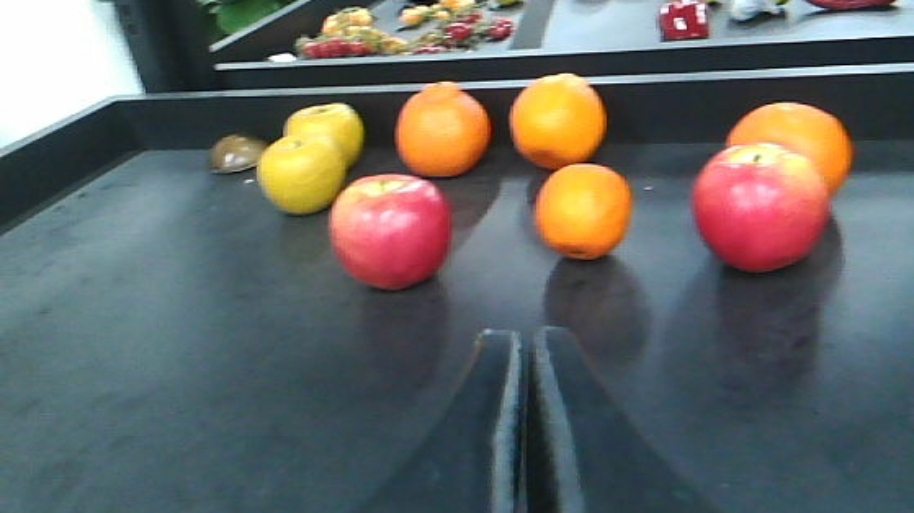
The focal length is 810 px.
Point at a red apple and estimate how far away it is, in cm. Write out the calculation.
Location: (389, 218)
Endpoints: (329, 231), (450, 231)
Span in pixels = 450 - 329 = 121 px
Real span ≈ 9.4 cm
Distance = focal length · real span / span in pixels = 810 · 9.4 / 121 = 62.9 cm
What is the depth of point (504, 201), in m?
0.779
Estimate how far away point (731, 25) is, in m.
1.192
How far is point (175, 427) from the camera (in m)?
0.539
